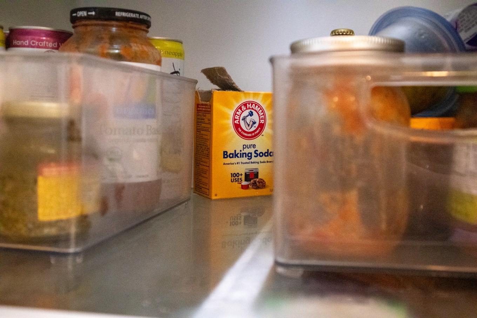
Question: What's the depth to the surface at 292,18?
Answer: Approximately 81.9 cm.

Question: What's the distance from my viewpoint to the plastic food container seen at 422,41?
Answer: Maybe 61.1 cm.

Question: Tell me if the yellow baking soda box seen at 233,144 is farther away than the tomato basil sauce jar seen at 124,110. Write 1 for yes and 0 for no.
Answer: 1

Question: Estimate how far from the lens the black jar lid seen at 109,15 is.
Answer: It's 59.0 cm away.

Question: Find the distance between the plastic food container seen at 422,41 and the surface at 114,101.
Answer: About 28.8 cm apart.

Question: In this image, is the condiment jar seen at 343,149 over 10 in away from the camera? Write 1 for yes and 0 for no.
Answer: 1

